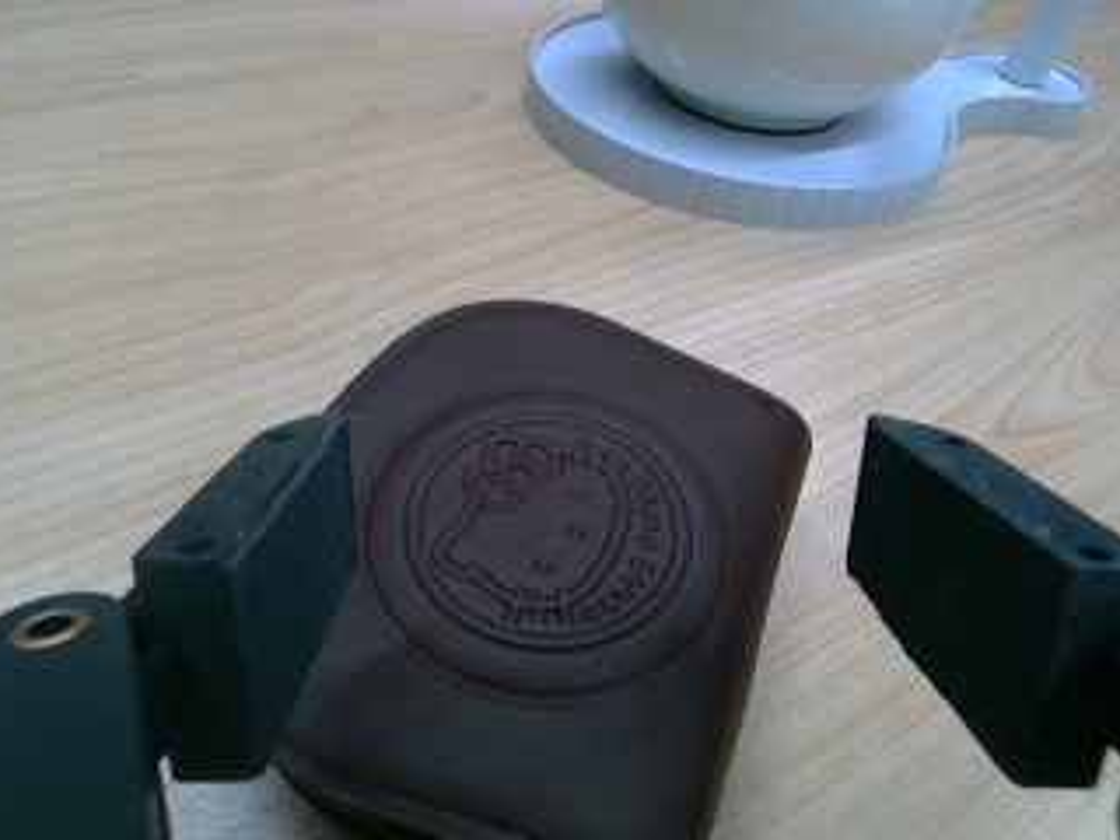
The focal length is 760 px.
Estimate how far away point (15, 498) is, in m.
0.155
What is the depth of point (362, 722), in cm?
10.7
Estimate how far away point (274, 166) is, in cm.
25.2
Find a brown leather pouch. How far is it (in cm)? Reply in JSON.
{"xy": [579, 467], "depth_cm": 13.7}
